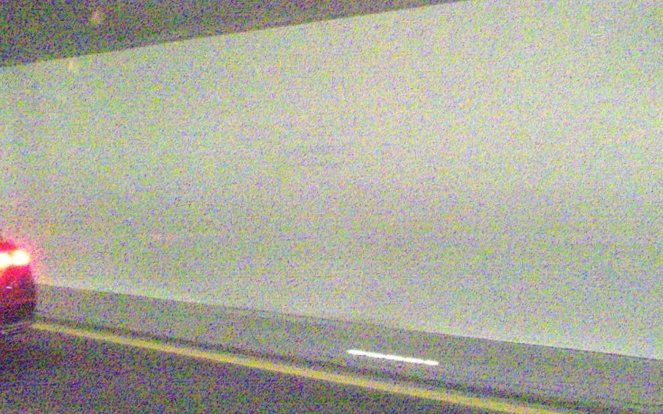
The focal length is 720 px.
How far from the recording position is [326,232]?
25.2 feet

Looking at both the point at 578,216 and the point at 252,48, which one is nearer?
the point at 578,216

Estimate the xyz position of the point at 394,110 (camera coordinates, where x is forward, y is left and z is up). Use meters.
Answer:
(7.21, -0.63, 0.94)

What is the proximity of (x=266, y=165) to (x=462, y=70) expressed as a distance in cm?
258

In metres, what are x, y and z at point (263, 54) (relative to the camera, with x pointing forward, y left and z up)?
(7.91, 0.75, 1.61)

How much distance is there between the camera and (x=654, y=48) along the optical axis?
18.8ft

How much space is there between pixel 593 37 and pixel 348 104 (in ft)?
8.38

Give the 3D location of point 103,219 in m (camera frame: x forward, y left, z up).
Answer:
(9.73, 3.03, -0.15)

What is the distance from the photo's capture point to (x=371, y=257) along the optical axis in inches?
289

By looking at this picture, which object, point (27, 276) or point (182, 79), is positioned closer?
point (27, 276)

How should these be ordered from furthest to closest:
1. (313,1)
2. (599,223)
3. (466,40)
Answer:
(313,1)
(466,40)
(599,223)

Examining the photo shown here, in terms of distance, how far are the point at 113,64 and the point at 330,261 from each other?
3966mm

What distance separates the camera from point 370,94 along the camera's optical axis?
7.34 meters

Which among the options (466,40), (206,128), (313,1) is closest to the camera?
(466,40)

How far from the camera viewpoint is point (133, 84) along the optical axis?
919 centimetres

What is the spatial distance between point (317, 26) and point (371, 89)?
0.86 metres

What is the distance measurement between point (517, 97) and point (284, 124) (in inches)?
106

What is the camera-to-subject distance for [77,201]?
33.0 ft

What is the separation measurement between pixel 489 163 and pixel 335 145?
175cm

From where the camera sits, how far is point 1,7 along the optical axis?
32.3 feet

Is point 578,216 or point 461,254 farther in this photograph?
point 461,254

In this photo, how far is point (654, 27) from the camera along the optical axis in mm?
5716

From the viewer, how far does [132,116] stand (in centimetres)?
933
